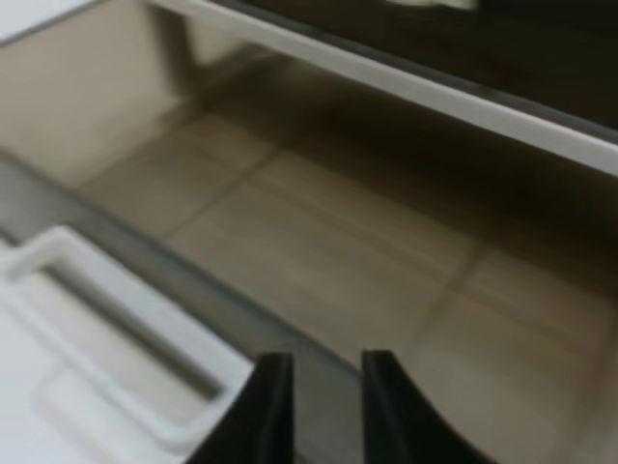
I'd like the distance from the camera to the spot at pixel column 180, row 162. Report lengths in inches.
14
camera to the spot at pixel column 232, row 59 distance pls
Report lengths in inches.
16
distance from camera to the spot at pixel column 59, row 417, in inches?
9
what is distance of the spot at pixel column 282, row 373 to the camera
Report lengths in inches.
4
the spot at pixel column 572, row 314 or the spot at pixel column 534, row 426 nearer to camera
spot at pixel column 534, row 426
